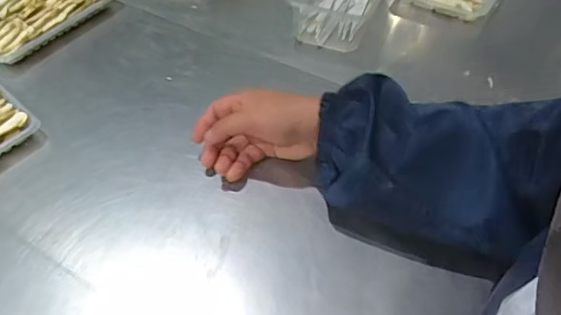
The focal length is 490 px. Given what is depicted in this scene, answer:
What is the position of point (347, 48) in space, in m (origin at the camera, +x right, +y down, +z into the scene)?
(0.087, -0.147, 0.673)

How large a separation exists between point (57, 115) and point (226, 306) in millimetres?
308

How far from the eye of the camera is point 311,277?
463mm

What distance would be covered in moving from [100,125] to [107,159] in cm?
5.1

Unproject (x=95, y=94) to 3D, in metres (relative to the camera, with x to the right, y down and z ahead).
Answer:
(-0.229, -0.078, 0.592)

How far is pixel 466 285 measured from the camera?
46.7cm

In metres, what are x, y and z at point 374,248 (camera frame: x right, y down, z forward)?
(0.087, 0.087, 0.483)

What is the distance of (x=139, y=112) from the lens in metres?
0.58

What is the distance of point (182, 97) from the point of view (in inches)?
23.85

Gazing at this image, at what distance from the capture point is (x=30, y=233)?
47.3 cm

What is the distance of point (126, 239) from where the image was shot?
475mm

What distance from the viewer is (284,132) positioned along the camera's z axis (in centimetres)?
48.9

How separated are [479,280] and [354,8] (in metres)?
0.43

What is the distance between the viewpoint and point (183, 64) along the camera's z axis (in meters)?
0.64

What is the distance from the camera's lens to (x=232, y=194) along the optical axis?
0.52 metres

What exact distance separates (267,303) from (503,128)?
25.3 centimetres

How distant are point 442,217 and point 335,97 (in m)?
0.15
